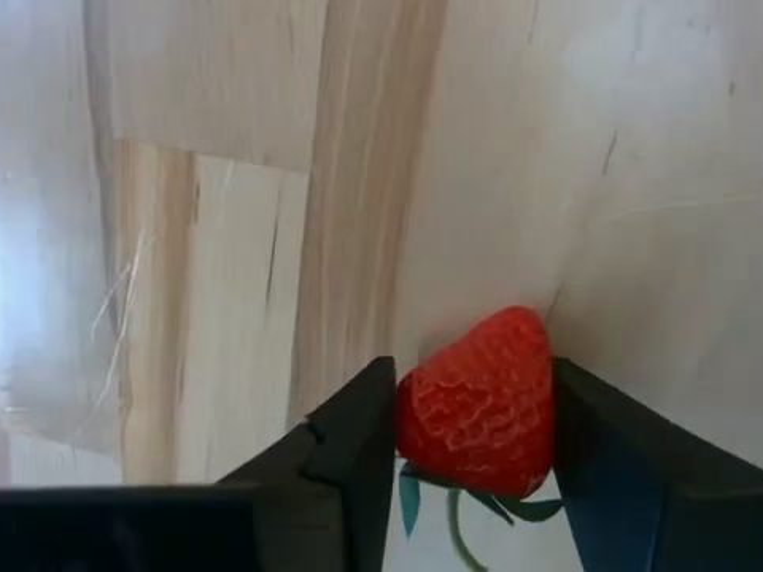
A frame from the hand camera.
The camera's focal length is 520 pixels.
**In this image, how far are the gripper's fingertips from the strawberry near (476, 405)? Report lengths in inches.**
0.8 inches from the fingertips.

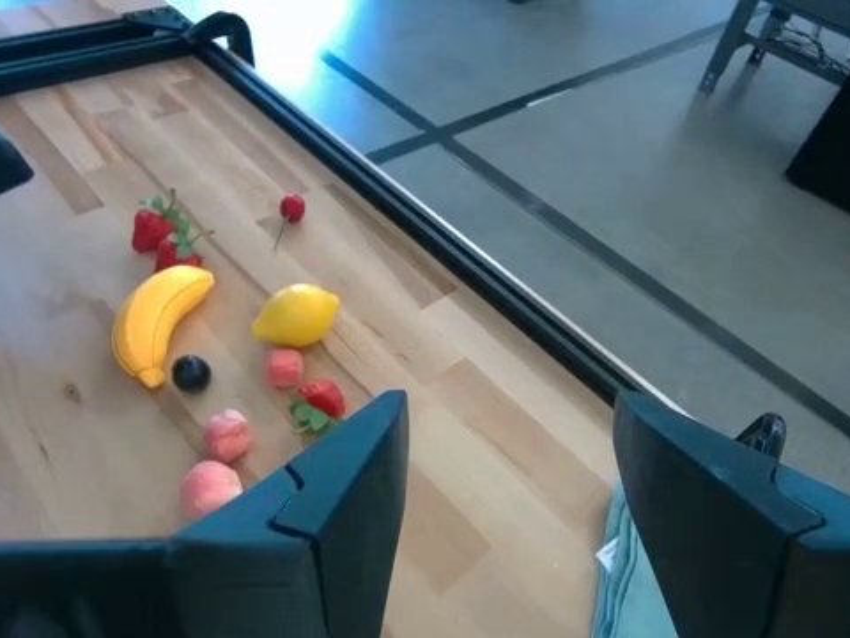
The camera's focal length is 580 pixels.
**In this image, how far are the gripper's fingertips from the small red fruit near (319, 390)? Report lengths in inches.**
11.0 inches from the fingertips.

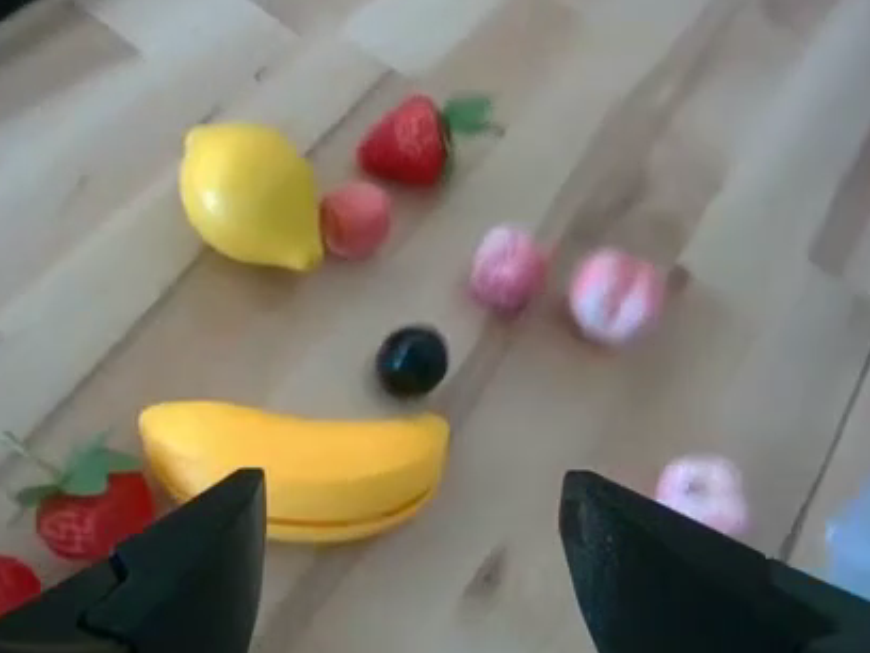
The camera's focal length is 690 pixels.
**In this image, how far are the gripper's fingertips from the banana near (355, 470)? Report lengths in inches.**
3.5 inches from the fingertips.

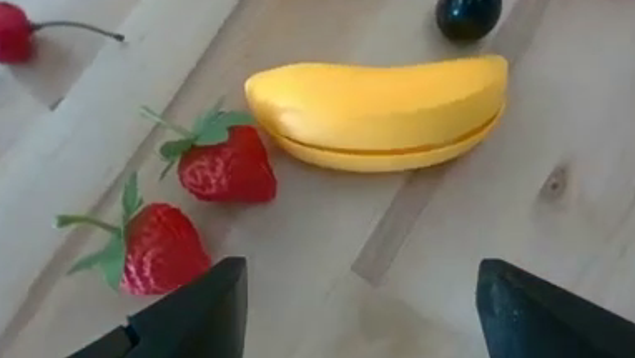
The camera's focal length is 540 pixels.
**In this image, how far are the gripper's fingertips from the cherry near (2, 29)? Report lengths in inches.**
7.0 inches from the fingertips.

